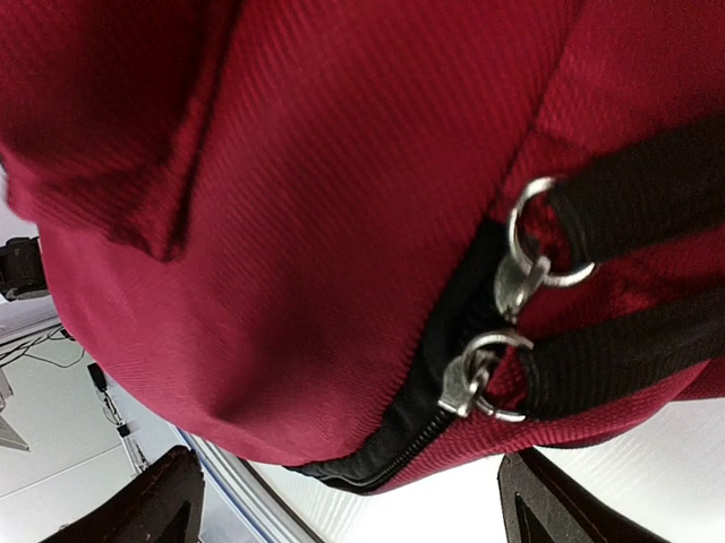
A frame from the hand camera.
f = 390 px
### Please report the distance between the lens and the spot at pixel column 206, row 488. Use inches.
It's 14.6 in away.

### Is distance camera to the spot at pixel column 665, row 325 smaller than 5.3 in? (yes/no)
Yes.

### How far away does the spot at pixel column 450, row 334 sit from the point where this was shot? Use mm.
I'd say 82 mm.

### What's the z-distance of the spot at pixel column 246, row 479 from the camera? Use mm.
Its depth is about 282 mm.

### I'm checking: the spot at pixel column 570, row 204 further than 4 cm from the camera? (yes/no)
Yes.

